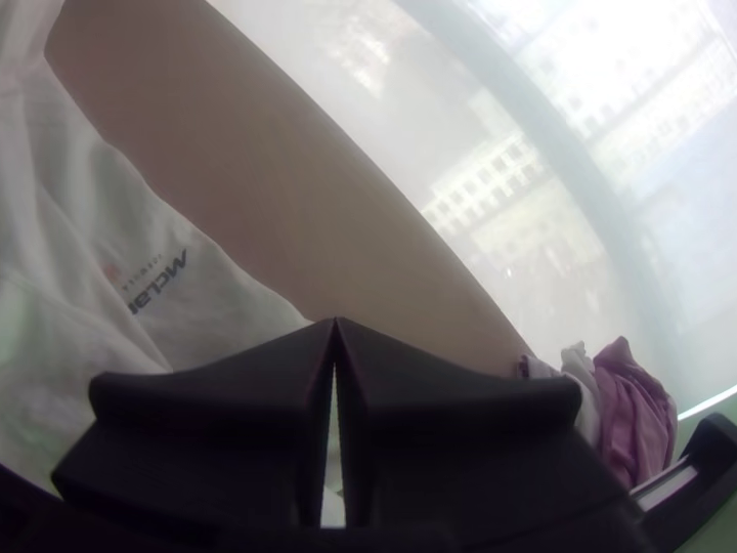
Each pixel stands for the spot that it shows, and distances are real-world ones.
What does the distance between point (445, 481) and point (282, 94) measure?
1.324ft

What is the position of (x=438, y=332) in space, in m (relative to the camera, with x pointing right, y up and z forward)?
(0.069, -0.056, 0.341)

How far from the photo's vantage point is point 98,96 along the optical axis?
20.4 centimetres

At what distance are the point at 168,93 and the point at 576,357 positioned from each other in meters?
0.537

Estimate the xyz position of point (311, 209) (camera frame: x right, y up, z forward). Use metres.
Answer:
(-0.051, 0.060, 0.307)

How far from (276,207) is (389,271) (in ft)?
0.400

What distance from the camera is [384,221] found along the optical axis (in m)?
0.365

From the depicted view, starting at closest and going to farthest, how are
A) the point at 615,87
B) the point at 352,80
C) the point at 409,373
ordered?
the point at 409,373 < the point at 615,87 < the point at 352,80

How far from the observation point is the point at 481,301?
1.355 feet

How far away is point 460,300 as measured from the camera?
0.384 metres

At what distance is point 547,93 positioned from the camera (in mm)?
385

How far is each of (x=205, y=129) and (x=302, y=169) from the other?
0.331 feet

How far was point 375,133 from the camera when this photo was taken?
19.09 inches

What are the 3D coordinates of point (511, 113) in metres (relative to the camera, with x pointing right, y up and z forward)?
(0.203, 0.218, 0.420)

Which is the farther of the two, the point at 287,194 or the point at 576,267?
the point at 576,267

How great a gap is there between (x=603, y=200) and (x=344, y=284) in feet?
1.328

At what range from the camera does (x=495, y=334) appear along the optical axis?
1.328ft

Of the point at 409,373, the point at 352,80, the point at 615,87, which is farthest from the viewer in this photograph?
the point at 352,80

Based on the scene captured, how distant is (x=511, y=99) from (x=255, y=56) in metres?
0.344

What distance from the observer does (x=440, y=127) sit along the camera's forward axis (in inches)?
18.30

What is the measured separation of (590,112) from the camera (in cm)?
37.0

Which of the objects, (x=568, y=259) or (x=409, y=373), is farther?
(x=568, y=259)

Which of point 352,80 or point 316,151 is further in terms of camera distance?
point 352,80
